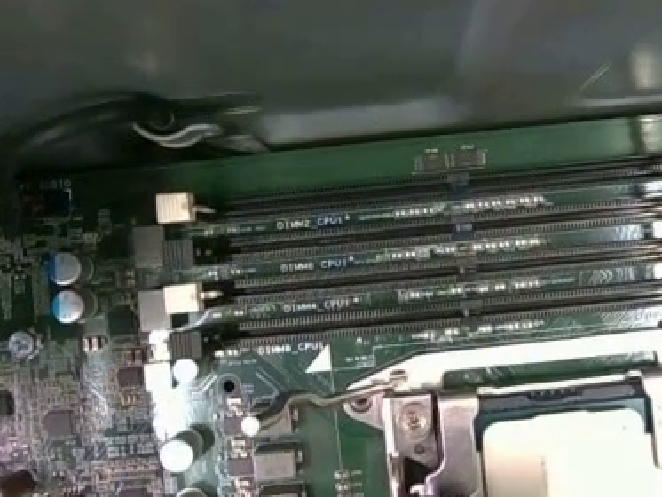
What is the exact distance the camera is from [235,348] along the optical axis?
17.5 centimetres

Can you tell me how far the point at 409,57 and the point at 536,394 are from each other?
87mm

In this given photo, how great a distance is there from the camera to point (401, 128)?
0.17 m

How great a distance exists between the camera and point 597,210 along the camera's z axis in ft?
0.55

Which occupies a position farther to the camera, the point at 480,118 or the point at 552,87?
the point at 480,118

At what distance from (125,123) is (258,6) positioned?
61mm

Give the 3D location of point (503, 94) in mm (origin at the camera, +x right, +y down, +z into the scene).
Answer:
(37, -33, 149)

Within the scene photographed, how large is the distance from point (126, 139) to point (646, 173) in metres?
0.12

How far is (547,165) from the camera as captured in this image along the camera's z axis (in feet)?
0.55

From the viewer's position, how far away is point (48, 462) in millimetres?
180

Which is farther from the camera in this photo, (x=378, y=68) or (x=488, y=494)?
(x=488, y=494)

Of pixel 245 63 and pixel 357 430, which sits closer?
pixel 245 63

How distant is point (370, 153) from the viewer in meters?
0.17

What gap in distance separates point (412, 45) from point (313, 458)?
0.342ft

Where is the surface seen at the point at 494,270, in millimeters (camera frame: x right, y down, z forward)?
(40, 5, 169)

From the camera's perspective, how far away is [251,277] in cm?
17.4

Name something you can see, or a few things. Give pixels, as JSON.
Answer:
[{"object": "thin wire locking lever", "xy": [316, 396]}]

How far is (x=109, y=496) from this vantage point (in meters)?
0.18
